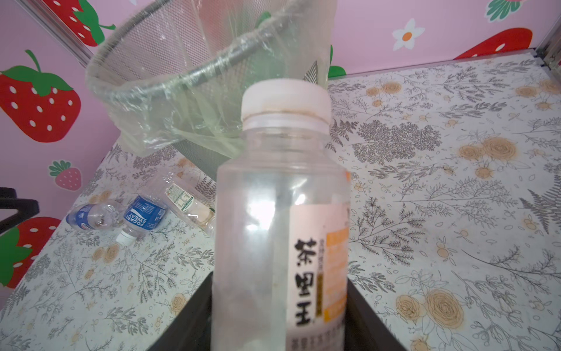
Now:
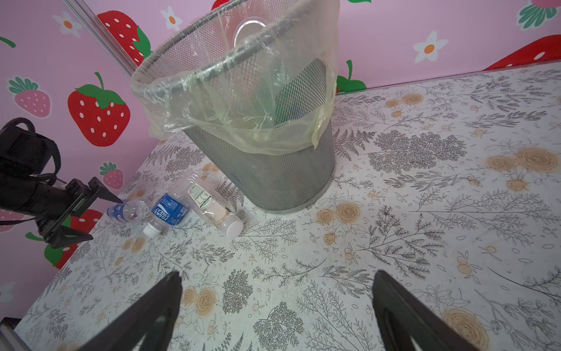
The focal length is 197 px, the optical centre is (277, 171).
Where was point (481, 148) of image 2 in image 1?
[454, 138]
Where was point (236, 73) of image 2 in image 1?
[230, 77]
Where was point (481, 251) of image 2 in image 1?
[456, 235]
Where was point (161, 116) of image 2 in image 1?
[136, 126]
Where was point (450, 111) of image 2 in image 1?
[426, 101]
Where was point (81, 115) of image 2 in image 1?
[15, 105]
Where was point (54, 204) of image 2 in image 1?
moved
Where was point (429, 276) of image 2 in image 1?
[413, 262]
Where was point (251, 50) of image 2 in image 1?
[248, 51]
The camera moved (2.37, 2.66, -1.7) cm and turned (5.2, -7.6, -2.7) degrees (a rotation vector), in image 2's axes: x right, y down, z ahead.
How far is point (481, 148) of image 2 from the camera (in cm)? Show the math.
In image 1: (454, 138)
Lens distortion: small
Without the rotation = (454, 138) rotated by (-5.2, 7.6, 2.7) degrees = (507, 163)
Disparity in x = 507 - 481 = 26 px
Pixels from centre = 507 - 277 = 230 px
Depth = (focal length * move right - pixels from centre * move ahead) / disparity = (197 * 2.37 - 230 * (-1.7)) / 26 = (466.89 - (-391)) / 26 = 857.89 / 26 = 33.0 cm
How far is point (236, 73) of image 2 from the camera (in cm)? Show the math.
In image 1: (230, 77)
Lens distortion: small, but non-square pixels can throw off triangulation
Estimated depth ≈ 16.9 cm
